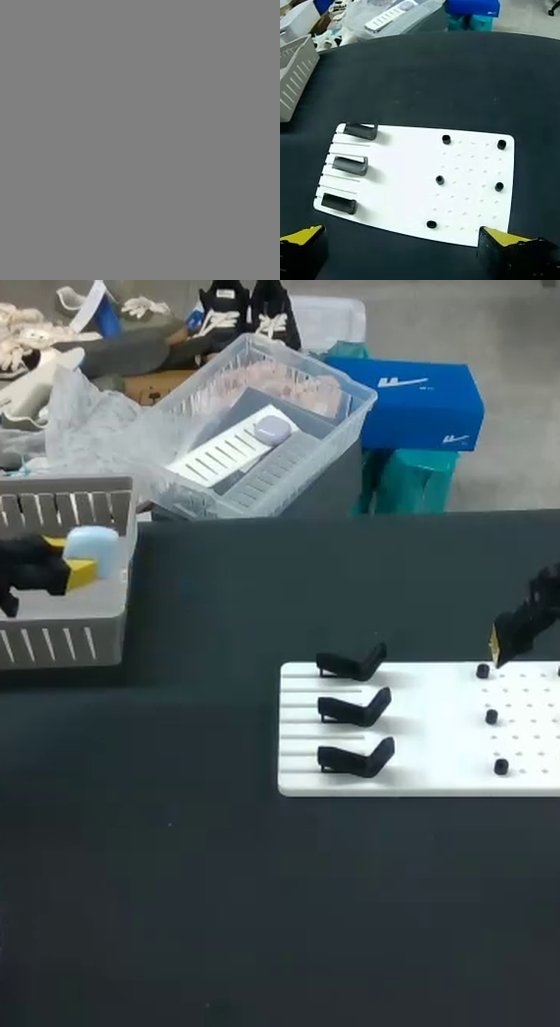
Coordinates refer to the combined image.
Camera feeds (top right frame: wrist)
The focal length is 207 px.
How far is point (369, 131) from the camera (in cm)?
31.5
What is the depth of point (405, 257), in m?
0.26
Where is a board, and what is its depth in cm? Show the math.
Position in the image: (419, 177)
Opposite edges: (409, 235), (420, 127)
Apparent span = √((420 - 409)² + (235 - 127)²) = 109 px
Physical span ≈ 16.0 cm
Depth = focal length · physical span / apparent span = 207 · 16.0 / 109 = 30.4 cm
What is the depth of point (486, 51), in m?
0.35
